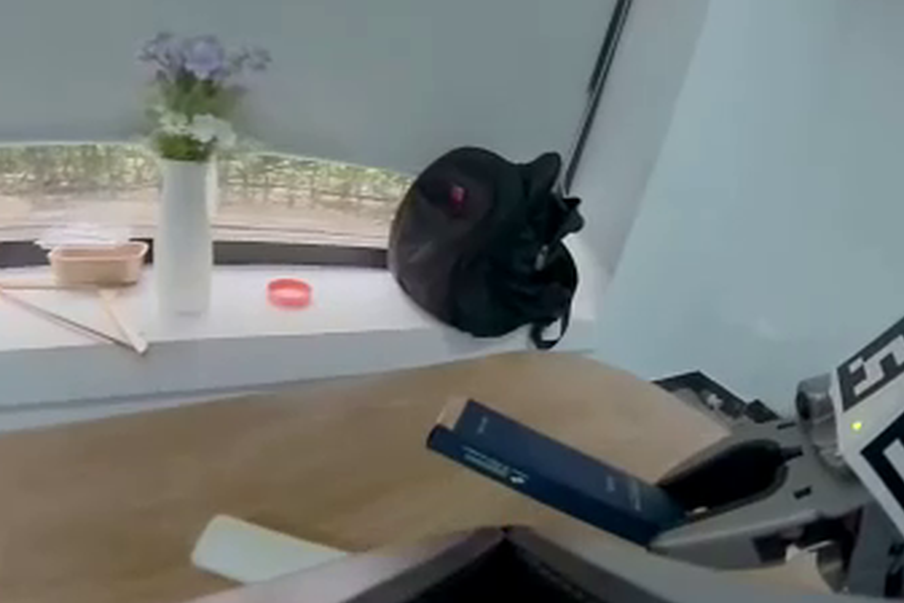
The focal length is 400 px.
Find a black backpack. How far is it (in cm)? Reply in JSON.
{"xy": [484, 245], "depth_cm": 68.5}
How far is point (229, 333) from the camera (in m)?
0.548
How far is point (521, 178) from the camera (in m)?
0.686
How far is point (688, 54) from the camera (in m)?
0.789
